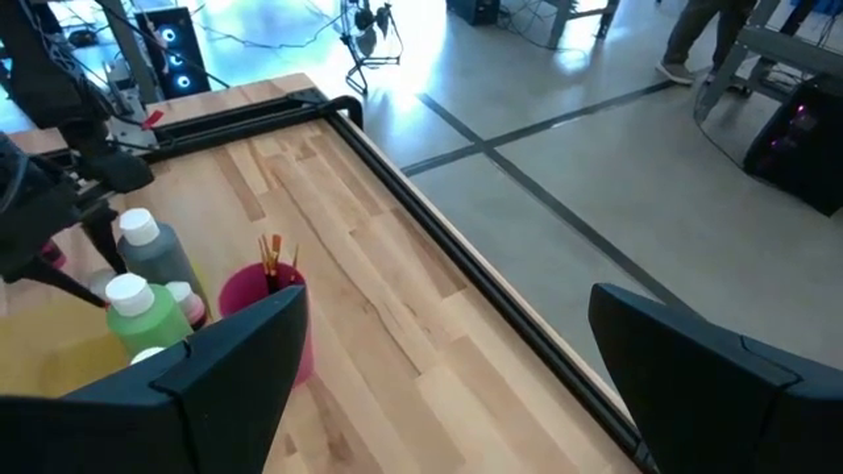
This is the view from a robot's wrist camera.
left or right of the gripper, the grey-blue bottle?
Left, no doubt.
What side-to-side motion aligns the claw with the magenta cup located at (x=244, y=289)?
Roughly 171 millimeters left.
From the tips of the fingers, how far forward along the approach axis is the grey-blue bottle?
The grey-blue bottle is 259 millimeters ahead.
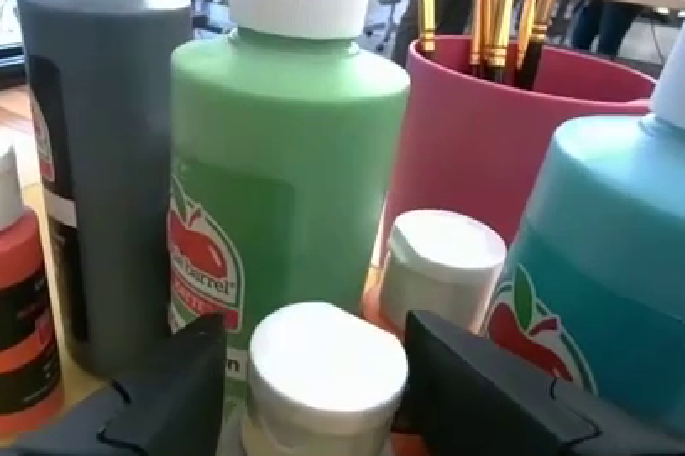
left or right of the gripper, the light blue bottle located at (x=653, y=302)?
Right, no doubt.
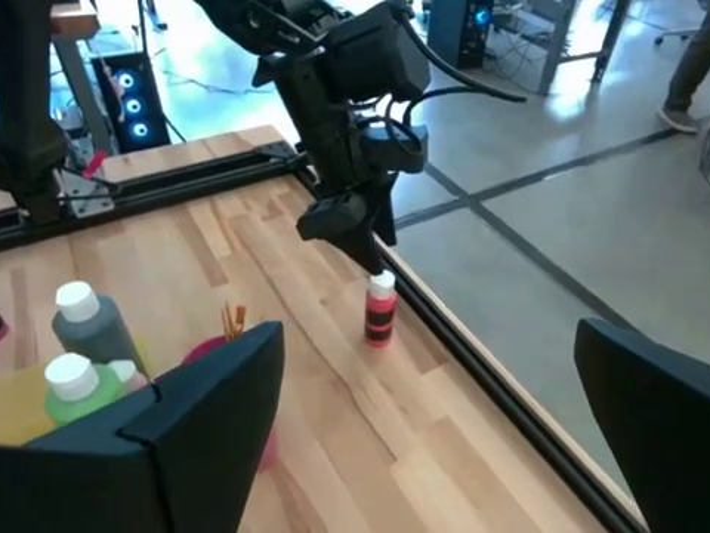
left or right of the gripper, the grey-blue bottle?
Left, no doubt.
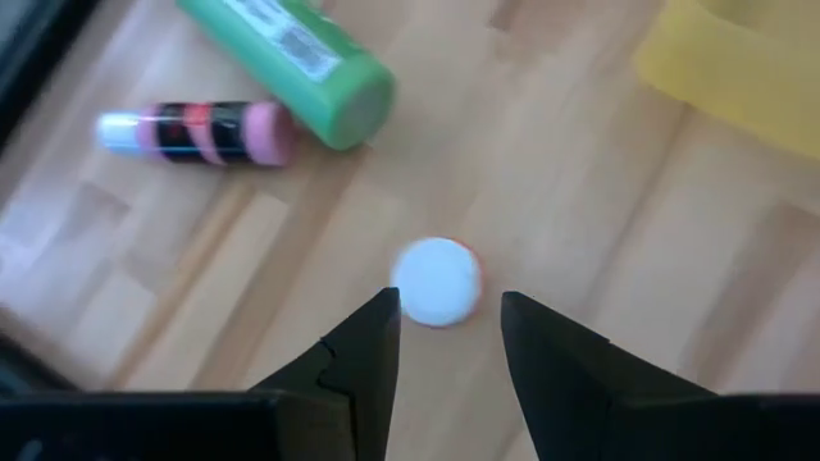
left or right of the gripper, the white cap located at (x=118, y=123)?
Left, no doubt.
